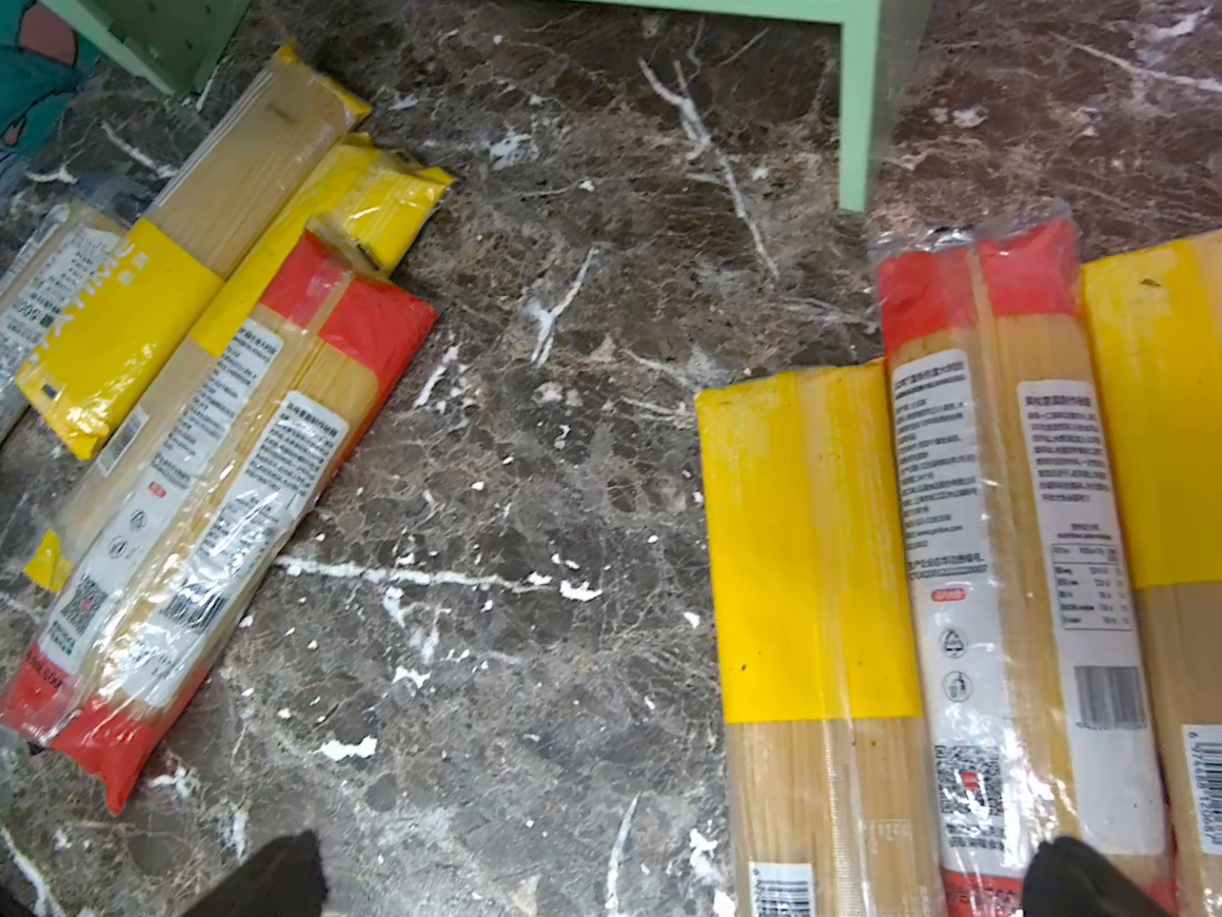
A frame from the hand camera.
required jaw opening for the red-ended pack near (146, 608) = 3.3 inches
